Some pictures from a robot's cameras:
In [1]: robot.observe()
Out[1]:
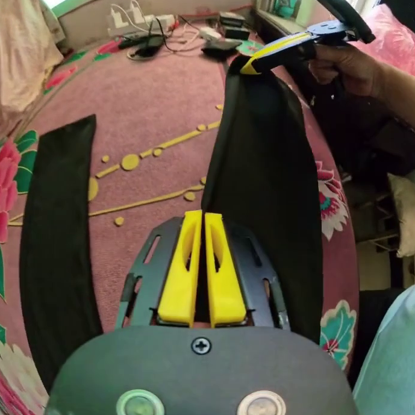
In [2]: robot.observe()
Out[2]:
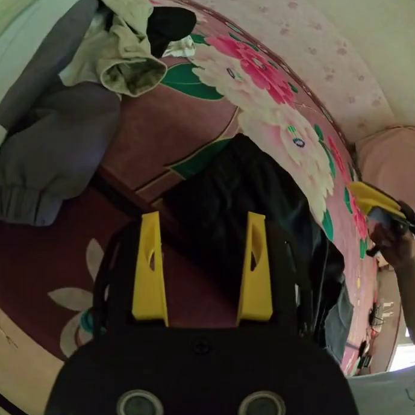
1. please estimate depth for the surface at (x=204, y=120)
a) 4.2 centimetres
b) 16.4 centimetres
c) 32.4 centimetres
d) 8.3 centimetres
c)
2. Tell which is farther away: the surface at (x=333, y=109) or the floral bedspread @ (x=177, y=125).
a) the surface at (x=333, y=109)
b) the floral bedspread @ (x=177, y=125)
a)
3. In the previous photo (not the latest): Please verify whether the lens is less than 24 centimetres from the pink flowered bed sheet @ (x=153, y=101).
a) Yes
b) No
b)
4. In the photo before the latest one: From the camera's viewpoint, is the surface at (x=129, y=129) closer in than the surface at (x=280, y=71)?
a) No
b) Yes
b)
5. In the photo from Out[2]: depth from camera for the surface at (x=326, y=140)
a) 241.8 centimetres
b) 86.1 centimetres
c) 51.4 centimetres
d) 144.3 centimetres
b)
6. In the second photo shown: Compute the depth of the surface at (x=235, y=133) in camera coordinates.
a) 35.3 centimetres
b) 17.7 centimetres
a)
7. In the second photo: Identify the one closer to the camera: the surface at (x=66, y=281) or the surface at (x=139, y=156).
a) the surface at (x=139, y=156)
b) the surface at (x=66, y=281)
b)
